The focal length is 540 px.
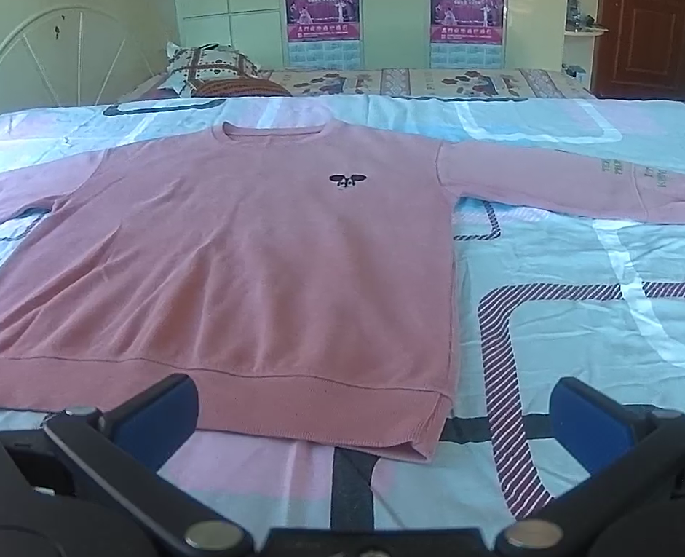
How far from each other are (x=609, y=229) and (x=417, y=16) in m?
2.48

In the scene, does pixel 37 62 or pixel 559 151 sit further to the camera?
pixel 37 62

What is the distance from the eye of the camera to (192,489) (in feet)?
1.06

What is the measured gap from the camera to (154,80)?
7.470 feet

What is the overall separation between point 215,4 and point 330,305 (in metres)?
2.74

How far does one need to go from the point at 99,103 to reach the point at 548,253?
6.440ft

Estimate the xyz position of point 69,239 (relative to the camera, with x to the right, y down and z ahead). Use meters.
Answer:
(-0.324, -0.042, 0.588)

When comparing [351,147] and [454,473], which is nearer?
[454,473]

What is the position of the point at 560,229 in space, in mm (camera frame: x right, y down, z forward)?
(237, -52, 560)

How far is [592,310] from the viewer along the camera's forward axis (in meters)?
0.45

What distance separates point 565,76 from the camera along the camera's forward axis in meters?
2.18

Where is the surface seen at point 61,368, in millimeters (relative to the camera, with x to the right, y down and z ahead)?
(-238, 77, 414)

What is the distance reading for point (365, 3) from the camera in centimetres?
261.8

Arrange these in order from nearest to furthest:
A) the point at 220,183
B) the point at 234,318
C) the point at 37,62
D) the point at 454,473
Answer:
1. the point at 454,473
2. the point at 234,318
3. the point at 220,183
4. the point at 37,62

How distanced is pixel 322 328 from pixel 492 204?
282 millimetres

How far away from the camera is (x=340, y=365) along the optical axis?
40.7cm

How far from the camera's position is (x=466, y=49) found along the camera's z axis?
272.7 cm

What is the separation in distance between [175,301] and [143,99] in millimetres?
1765

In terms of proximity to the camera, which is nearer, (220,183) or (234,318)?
(234,318)

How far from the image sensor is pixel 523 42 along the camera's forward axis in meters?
2.68

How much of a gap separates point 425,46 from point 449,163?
2.33 meters

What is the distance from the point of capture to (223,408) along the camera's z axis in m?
0.38

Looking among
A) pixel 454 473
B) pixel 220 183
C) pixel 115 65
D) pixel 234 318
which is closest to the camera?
pixel 454 473
